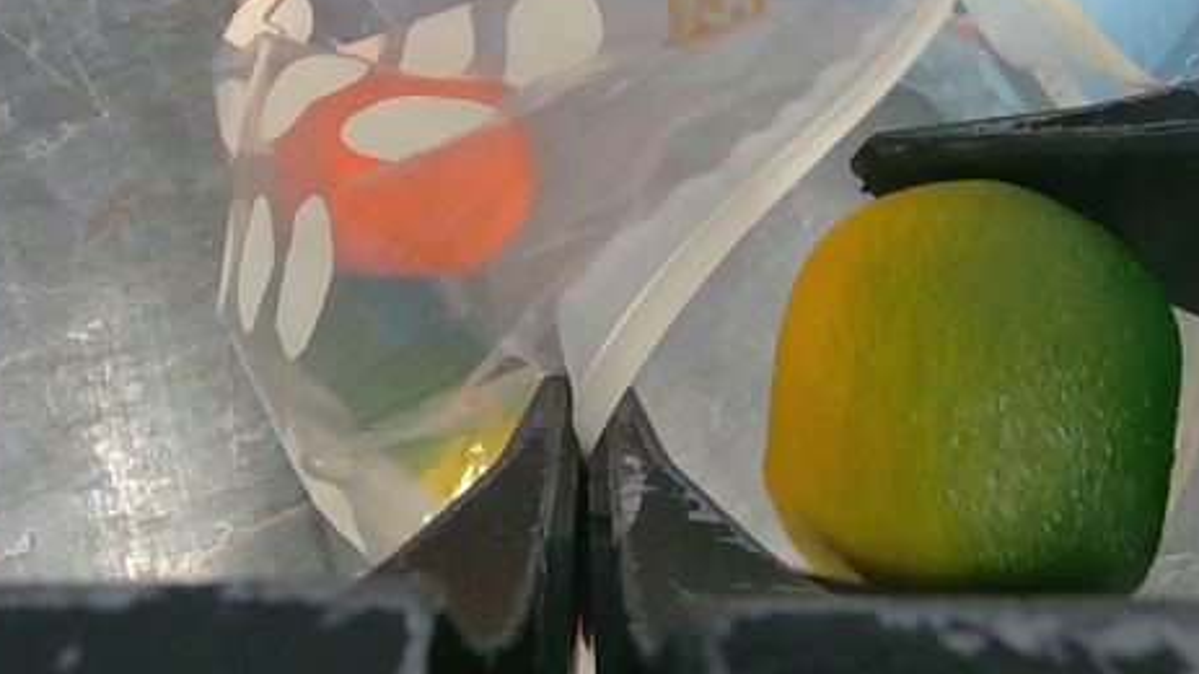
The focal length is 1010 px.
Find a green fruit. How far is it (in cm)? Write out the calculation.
Location: (974, 379)
Endpoints: (772, 372), (1176, 399)
Span in pixels = sqrt((1176 - 772)^2 + (399 - 372)^2) = 405 px
True span ≈ 5.6 cm
Distance = focal length * true span / span in pixels = 1010 * 5.6 / 405 = 14.0 cm
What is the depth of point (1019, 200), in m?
0.15
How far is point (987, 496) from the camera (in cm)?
13.1
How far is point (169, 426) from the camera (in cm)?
32.3
